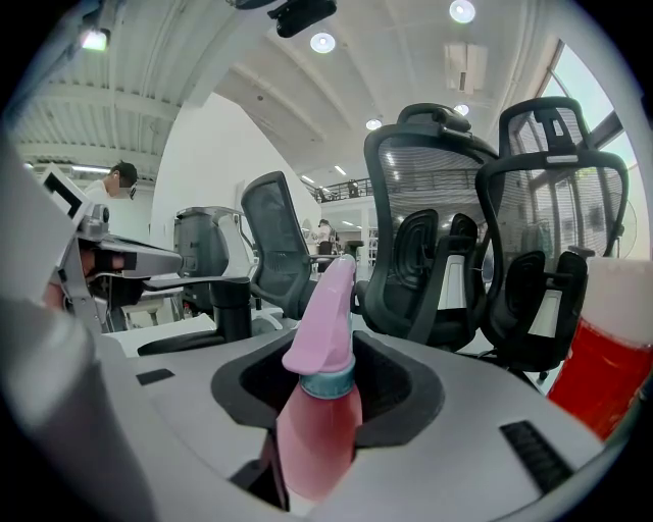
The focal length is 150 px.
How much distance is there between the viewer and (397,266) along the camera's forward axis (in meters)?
0.469

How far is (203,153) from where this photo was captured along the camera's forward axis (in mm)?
1765

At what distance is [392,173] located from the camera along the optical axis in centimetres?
38.4

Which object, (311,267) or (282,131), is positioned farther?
(282,131)

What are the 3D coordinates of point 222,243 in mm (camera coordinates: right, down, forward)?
(-944, -137, 1245)

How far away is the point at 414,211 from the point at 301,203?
4.119m

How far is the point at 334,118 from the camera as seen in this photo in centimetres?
434.5

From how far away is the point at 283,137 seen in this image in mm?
5088

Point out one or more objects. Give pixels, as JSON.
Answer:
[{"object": "spray bottle", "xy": [321, 429]}]

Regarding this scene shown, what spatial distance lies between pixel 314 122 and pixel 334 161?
5.441 feet

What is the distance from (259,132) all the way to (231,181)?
1588 mm

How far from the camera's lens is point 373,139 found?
0.366 m

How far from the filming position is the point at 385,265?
1.531 feet

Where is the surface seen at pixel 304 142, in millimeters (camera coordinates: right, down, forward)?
(-938, -4824, 5505)

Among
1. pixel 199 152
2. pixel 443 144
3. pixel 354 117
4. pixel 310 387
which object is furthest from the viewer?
pixel 354 117

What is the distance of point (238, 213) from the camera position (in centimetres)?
143.6

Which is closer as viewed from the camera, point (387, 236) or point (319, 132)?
point (387, 236)

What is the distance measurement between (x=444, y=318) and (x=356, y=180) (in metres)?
6.146
